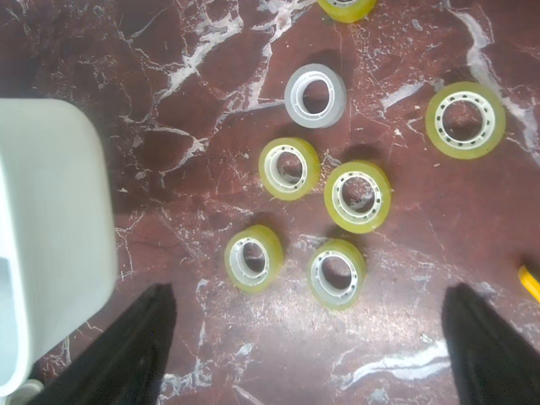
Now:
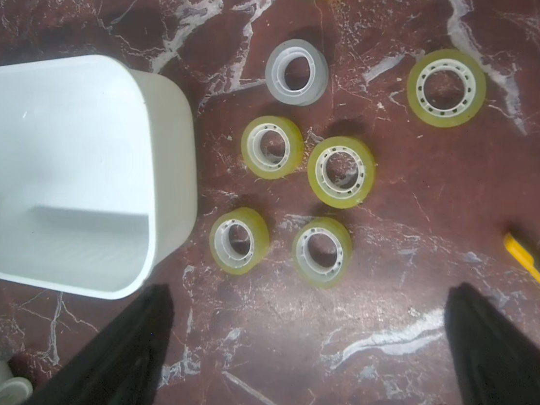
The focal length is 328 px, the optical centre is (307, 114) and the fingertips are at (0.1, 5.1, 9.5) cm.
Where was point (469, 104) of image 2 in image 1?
[487, 137]
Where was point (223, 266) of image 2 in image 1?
[237, 283]
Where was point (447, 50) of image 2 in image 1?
[467, 82]
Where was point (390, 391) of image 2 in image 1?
out of view
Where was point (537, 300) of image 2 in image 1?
out of view
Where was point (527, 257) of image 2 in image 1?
out of view
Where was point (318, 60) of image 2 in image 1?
[337, 84]
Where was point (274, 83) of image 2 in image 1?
[292, 105]
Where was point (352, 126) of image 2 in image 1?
[369, 151]
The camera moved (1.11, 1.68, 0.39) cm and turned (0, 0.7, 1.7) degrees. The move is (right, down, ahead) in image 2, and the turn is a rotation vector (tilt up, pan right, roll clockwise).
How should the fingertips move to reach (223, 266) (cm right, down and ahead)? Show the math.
Same point in image 1: (237, 283)
Lens distortion: small, but non-square pixels can throw off triangulation
Depth by eye ≈ 26.4 cm
Right of the camera ≈ -6.7 cm
Down from the camera ≈ 11.5 cm
From the fingertips = (right, down, depth) − fingertips = (-6.7, 11.5, 26.4) − (0.1, 5.1, 9.5) = (-6.8, 6.4, 16.9) cm
Between the fingers? no
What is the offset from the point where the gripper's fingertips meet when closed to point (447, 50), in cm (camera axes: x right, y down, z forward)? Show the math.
Same point in image 1: (467, 82)
Lens distortion: small, but non-square pixels can throw off triangulation
Depth by eye ≈ 21.6 cm
Right of the camera ≈ 9.2 cm
Down from the camera ≈ -3.9 cm
From the fingertips = (right, down, depth) − fingertips = (9.2, -3.9, 21.6) − (0.1, 5.1, 9.5) = (9.1, -9.0, 12.1) cm
Between the fingers? no
